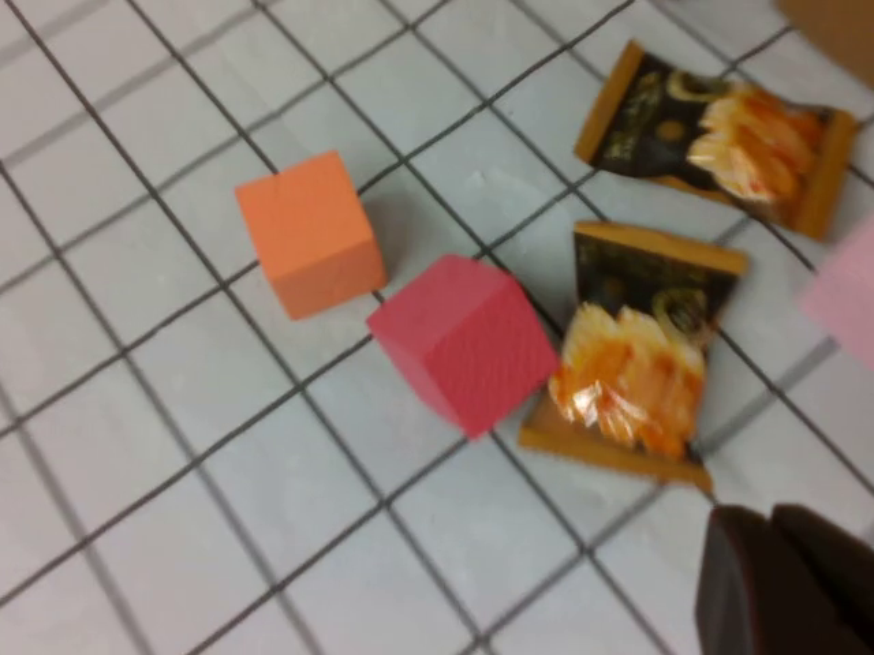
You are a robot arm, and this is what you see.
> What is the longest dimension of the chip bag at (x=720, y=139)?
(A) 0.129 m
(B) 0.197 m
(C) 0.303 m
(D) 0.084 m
D
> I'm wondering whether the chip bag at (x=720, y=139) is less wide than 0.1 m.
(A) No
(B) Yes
B
